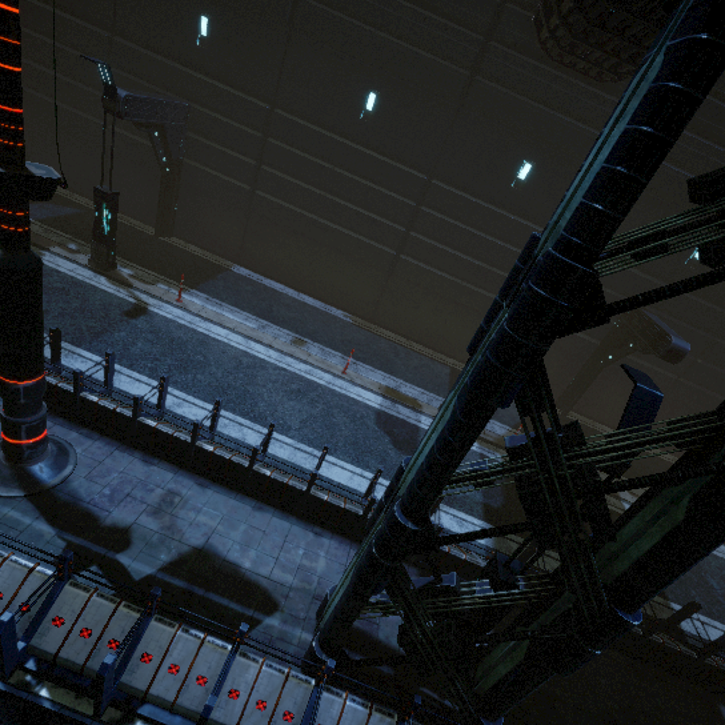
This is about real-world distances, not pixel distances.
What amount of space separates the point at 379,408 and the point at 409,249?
6.71 meters

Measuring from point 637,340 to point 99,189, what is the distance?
1754 cm

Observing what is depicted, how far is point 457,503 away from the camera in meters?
10.6

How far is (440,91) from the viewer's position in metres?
13.9

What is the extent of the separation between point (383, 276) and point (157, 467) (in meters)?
11.4

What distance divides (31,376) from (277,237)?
12123 mm

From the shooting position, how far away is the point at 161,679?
17.4 ft

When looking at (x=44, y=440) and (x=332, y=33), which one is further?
(x=332, y=33)

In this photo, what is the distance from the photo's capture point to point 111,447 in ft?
27.5

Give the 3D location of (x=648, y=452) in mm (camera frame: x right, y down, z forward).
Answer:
(11776, 3723, 17241)

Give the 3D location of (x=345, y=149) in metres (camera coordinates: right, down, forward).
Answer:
(-0.57, -7.43, 15.22)

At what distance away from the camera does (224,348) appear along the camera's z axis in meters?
12.6

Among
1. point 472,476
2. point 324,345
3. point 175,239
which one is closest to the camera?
point 472,476

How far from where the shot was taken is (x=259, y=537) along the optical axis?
7.88 meters

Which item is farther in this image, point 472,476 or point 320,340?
point 320,340

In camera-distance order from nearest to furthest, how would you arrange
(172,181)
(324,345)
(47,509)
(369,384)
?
(47,509) < (369,384) < (324,345) < (172,181)

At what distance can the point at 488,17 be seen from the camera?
12929 mm

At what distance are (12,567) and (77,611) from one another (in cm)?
103

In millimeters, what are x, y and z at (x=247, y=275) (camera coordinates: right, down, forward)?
(-4640, -3498, 17438)

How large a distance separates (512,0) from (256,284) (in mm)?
12163

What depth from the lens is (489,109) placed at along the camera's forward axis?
13.9 meters

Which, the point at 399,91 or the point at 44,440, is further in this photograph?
the point at 399,91

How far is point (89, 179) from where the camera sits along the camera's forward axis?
17734mm
